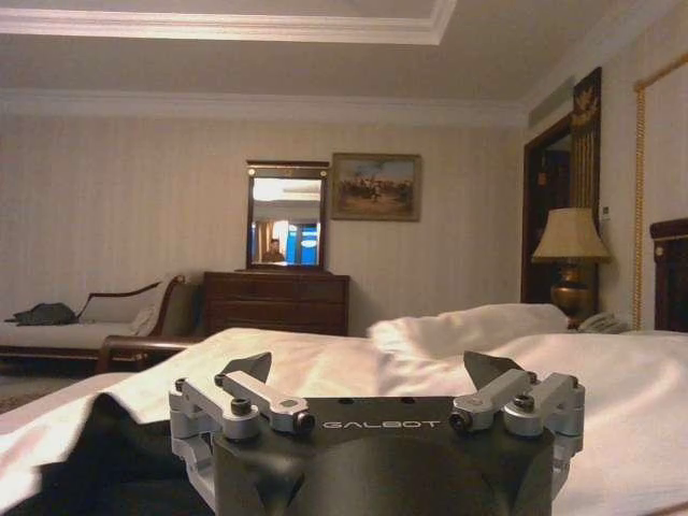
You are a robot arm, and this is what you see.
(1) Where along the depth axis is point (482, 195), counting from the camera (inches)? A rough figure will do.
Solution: It's about 143 in away.
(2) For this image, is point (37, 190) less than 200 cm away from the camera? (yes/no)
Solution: no
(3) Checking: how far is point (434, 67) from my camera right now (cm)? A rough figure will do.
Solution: Maybe 307 cm.
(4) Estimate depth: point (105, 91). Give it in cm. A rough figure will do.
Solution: Roughly 362 cm from the viewpoint.
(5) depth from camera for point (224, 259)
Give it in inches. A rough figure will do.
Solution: I'd estimate 142 in.
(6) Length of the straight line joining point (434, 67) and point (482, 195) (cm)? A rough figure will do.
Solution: Roughly 114 cm.
